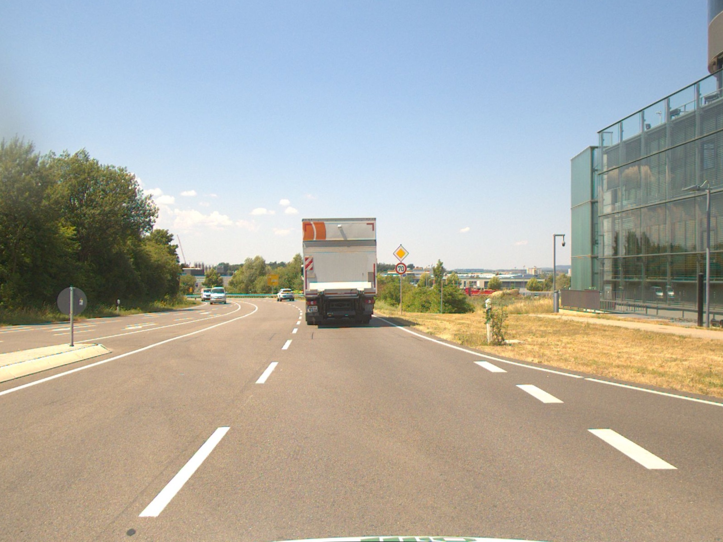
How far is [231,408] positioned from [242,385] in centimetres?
167

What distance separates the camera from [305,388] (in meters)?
10.1

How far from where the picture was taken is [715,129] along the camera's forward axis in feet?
89.5

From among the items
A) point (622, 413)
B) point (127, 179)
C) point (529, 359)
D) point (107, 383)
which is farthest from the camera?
point (127, 179)

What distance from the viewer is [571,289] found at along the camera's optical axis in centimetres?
3931

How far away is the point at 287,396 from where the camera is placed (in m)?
9.38

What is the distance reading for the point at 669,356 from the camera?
13.6 meters

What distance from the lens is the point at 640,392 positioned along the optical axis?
31.4ft

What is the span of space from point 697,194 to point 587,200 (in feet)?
65.1

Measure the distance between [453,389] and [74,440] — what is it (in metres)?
4.88

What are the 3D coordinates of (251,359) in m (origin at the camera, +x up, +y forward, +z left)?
(-1.61, 13.96, 2.10)

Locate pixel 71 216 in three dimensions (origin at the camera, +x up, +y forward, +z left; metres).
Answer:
(3.45, 48.43, 19.03)

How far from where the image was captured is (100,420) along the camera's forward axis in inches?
305

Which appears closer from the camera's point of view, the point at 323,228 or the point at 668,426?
the point at 668,426

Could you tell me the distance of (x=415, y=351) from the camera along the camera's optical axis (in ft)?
49.6

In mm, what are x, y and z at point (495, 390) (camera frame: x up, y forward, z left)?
(-1515, 9697, -1778)

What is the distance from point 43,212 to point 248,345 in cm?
3322

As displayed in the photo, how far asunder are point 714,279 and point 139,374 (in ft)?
78.2

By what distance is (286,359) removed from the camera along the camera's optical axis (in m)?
13.9

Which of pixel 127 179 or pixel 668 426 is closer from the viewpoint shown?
pixel 668 426

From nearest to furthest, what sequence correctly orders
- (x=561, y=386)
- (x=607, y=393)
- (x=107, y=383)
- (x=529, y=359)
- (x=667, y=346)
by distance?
(x=607, y=393) → (x=561, y=386) → (x=107, y=383) → (x=529, y=359) → (x=667, y=346)

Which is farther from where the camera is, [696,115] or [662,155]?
[662,155]

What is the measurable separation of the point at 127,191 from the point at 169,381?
5080 centimetres
